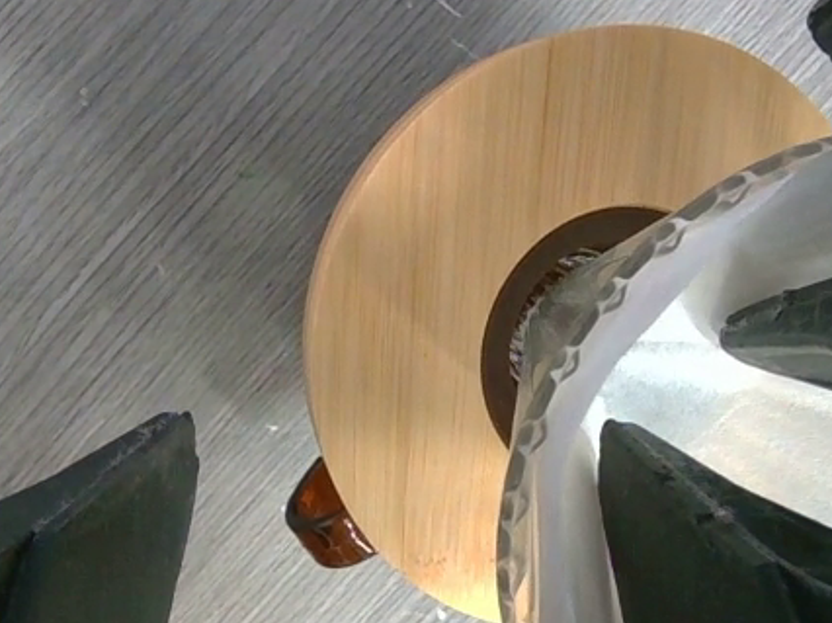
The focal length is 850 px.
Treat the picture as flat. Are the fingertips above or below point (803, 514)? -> above
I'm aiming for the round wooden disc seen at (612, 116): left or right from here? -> right
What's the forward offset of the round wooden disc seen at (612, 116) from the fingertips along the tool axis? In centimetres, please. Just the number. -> 4.4
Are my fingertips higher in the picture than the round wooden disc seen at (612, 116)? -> no
